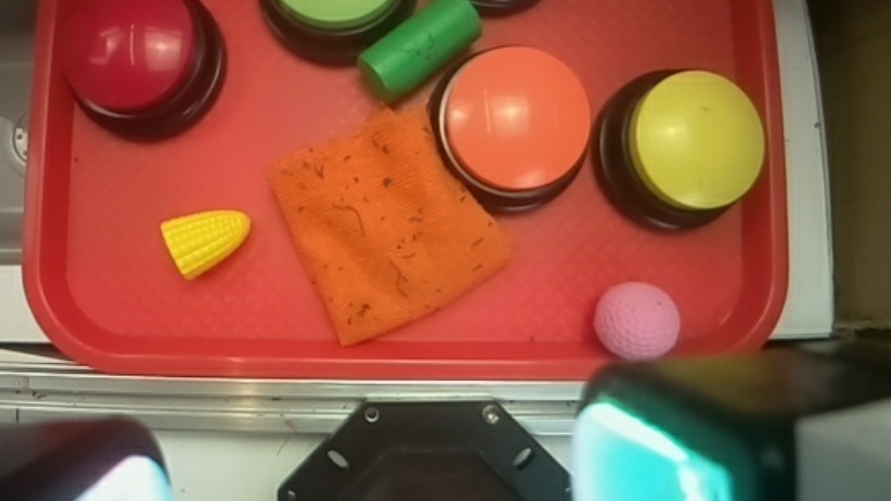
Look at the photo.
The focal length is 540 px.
Question: If an object at the centre and the ball were listed from left to right, would the ball be listed before or after the centre object?
Answer: after

Question: If you crop this photo from the bottom edge upward, is the corn toy the last of the two to be cut away, compared with the yellow button seen at (696, 139)?
Answer: no

Question: For an observer opposite the camera and looking at it, does the corn toy appear to the right of the yellow button seen at (696, 139)?
Answer: yes

Question: Taking horizontal pixel position as a number rising toward the right, does the ball score lower than the cylinder seen at (422, 43)?
Answer: no

Question: Which has less clearance from the photo's top edge, the ball or the yellow button seen at (696, 139)?
Answer: the yellow button

Question: In 'from the camera, the cylinder seen at (422, 43) is on the ___ of the corn toy', which option is incorrect, right or left?
Answer: left

